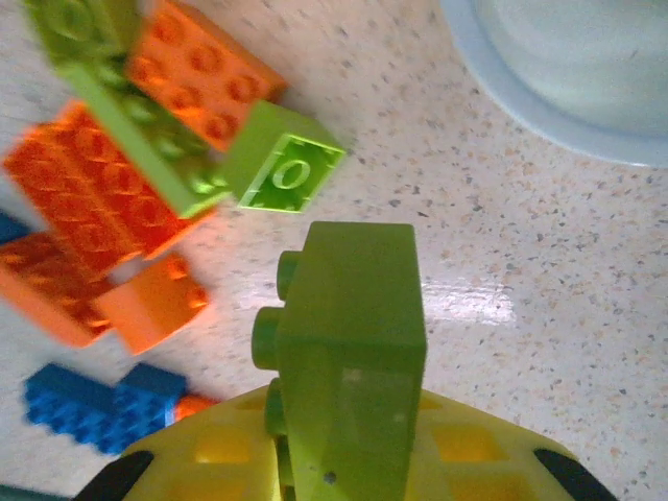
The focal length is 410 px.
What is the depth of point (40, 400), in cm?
23.6
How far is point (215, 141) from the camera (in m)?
0.15
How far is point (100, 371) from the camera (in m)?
0.24
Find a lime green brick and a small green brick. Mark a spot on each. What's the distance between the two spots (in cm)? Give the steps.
Lime green brick: pixel (279, 161), depth ≈ 13.9 cm
Small green brick: pixel (170, 156), depth ≈ 14.8 cm
Offset in the image plane ≈ 4.1 cm
Depth offset = 14.8 − 13.9 = 0.9 cm
Distance = √(offset in the image plane² + depth offset²) = √(4.1² + 0.9²) = 4.2 cm
